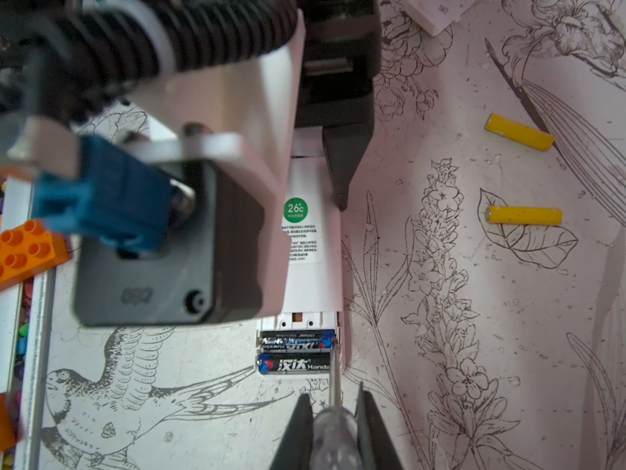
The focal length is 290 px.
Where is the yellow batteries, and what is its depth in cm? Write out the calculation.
Position in the image: (523, 216)
Opposite edges: (487, 214), (562, 217)
Size in pixels = √((562 - 487)² + (217 - 214)²) = 75 px
Actual size ≈ 4.6 cm
Depth = focal length · actual size / size in pixels = 290 · 4.6 / 75 = 17.8 cm
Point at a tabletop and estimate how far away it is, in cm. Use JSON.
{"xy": [505, 351], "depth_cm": 17.1}
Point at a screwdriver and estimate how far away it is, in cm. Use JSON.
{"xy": [336, 449], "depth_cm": 7.0}
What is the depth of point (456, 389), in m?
0.168
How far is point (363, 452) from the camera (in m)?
0.067
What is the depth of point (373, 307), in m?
0.180
